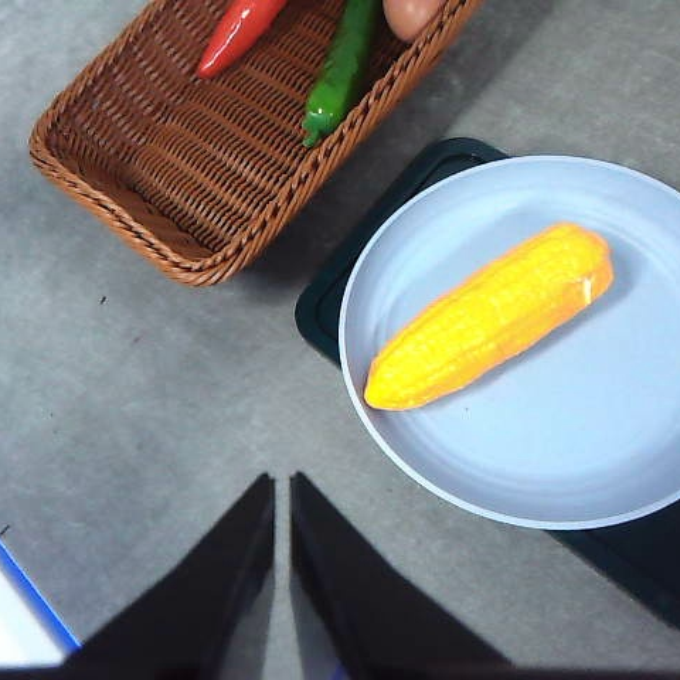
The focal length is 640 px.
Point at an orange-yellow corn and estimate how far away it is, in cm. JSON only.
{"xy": [492, 315], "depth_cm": 30.5}
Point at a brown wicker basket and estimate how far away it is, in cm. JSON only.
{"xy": [184, 172], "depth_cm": 43.9}
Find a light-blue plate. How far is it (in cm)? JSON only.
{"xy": [608, 454], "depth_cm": 30.9}
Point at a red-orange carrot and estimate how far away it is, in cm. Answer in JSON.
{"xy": [238, 33], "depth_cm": 43.9}
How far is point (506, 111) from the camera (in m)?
0.40
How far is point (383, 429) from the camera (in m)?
0.33
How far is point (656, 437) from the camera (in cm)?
30.5
